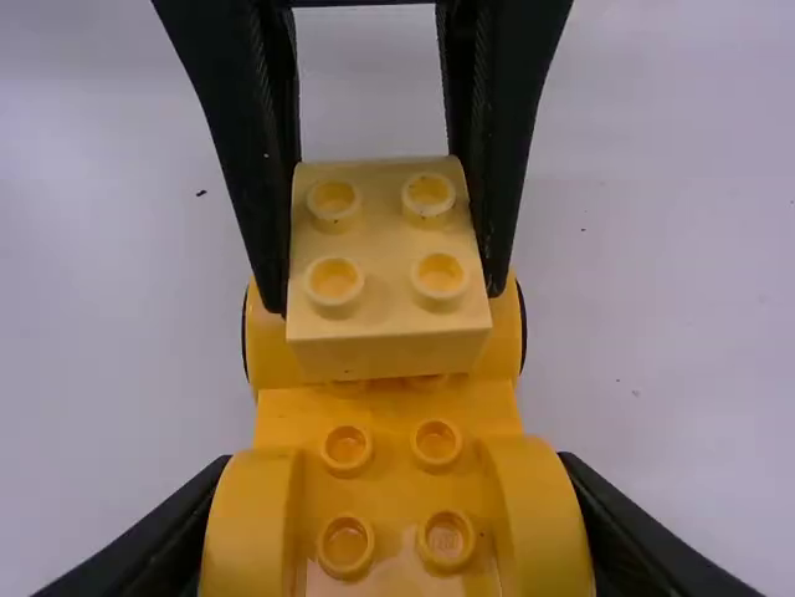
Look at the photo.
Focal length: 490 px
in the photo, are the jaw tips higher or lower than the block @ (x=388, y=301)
Lower.
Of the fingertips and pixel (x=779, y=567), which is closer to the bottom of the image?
Pixel (x=779, y=567).
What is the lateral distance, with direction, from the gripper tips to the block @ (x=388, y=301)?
Left 0.1 in.
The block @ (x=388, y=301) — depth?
About 3.2 in.
